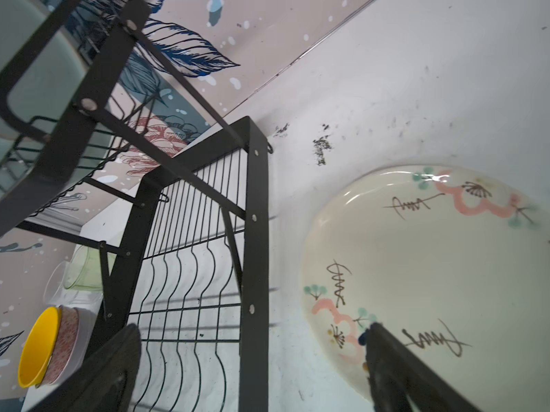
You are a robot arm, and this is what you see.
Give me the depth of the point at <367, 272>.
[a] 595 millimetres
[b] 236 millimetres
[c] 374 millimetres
[b]
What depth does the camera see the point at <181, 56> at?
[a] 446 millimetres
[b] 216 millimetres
[a]
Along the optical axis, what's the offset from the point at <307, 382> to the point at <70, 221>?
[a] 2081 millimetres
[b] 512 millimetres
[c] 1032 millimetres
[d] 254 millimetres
[b]
